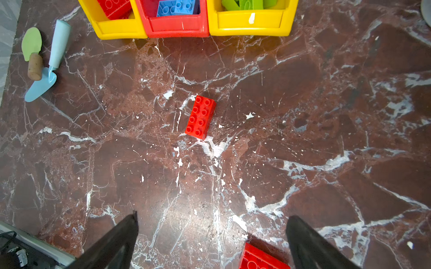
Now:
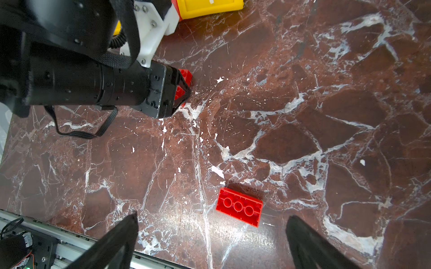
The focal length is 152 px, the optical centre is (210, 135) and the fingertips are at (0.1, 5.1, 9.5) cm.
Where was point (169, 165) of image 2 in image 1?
[183, 204]
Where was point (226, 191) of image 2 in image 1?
[252, 254]
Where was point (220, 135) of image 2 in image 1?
[246, 182]
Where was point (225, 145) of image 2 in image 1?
[250, 194]
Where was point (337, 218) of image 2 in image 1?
out of view
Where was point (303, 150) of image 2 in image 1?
[341, 217]
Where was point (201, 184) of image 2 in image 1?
[219, 232]
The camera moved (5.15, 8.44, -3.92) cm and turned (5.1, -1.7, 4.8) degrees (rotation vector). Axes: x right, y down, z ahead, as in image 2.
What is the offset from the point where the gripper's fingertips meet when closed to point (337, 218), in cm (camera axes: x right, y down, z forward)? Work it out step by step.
In image 1: out of view, so can't triangulate
Depth by eye ~ 20.4 cm
Right of the camera ~ 17.3 cm
Down from the camera ~ 10.5 cm
Offset = (right, down, depth) - fingertips = (17.3, 10.5, 20.4) - (0.1, 5.1, 9.5) = (17.2, 5.4, 10.9) cm
Between the fingers? no
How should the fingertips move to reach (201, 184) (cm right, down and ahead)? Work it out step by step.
In image 1: (219, 232)
Lens distortion: small
Corrected for the turn = (219, 232) rotated by (-5.1, 1.7, -4.8) degrees = (233, 251)
Disparity in y = 251 - 184 = 67 px
Pixels from centre = 251 - 135 = 116 px
Depth = (focal length * move down - pixels from centre * move ahead) / disparity = (152 * 8.44 - 116 * (-3.92)) / 67 = (1282.88 - (-454.72)) / 67 = 1737.6 / 67 = 25.9 cm
Right of the camera ~ -1.5 cm
Down from the camera ~ 7.8 cm
Offset = (right, down, depth) - fingertips = (-1.5, 7.8, 25.9) - (0.1, 5.1, 9.5) = (-1.6, 2.7, 16.4) cm
Between the fingers? no
